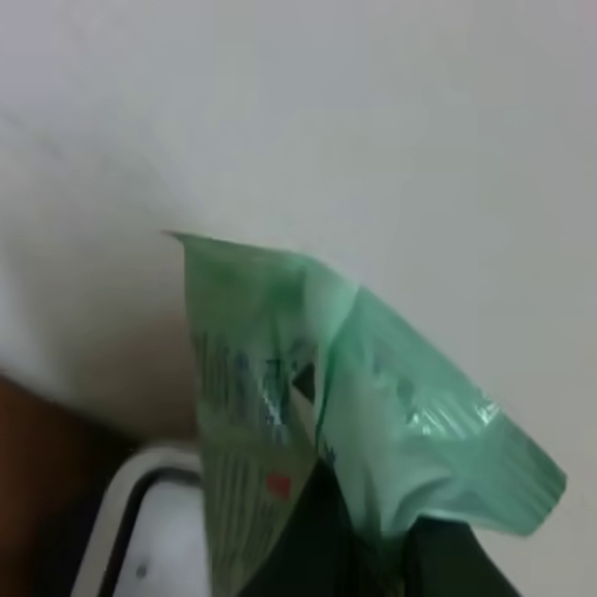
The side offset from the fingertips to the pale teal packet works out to 0.9 centimetres to the right.
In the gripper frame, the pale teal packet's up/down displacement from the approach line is 1.6 centimetres up.
